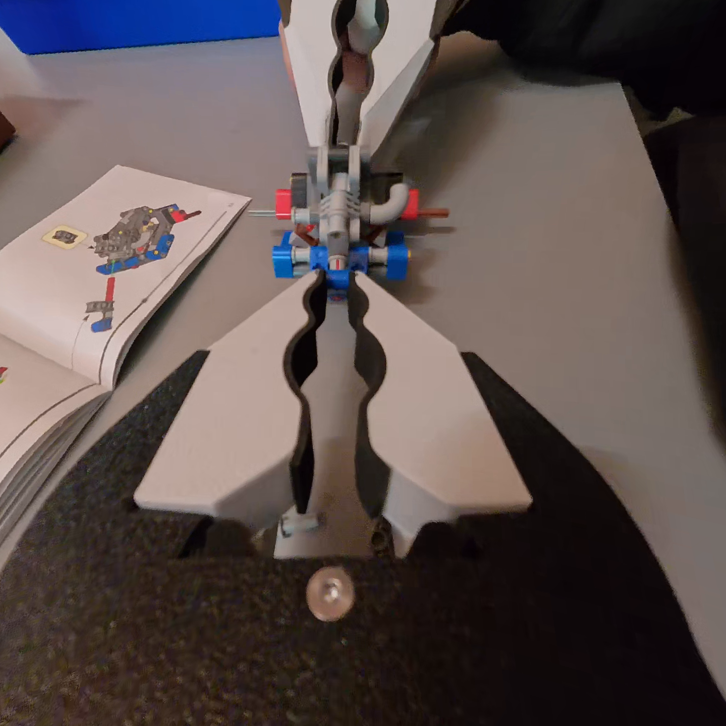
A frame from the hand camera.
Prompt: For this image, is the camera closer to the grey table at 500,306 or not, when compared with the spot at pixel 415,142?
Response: Yes.

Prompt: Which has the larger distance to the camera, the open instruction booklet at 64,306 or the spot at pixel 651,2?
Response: The spot at pixel 651,2, by depth.

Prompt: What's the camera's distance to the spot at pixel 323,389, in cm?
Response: Around 18.1 centimeters.

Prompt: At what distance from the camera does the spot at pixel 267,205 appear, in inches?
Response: About 9.0 inches.

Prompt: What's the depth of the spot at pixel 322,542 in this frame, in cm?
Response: Around 15.7 centimeters.

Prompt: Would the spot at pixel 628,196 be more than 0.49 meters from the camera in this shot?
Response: No.

